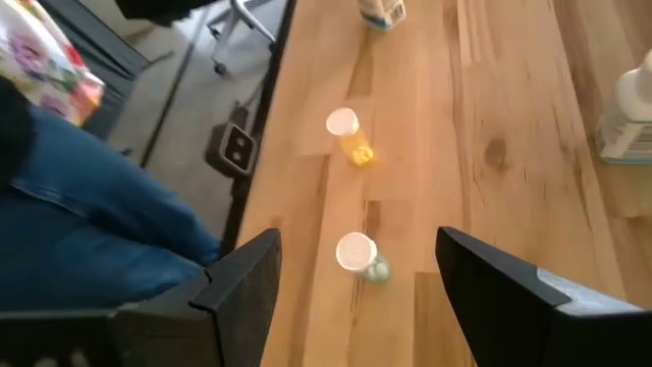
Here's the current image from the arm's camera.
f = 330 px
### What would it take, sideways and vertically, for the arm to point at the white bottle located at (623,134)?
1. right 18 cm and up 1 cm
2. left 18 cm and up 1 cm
1. right 18 cm and up 1 cm

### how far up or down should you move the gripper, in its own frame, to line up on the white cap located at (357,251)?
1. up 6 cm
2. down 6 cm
2. down 6 cm

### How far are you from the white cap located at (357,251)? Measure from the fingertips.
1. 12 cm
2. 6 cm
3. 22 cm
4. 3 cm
1. 12 cm

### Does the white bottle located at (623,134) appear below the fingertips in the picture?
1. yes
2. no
2. no

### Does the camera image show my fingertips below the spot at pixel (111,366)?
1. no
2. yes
1. no

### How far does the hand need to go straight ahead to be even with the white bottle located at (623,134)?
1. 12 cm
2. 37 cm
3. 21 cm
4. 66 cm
1. 12 cm

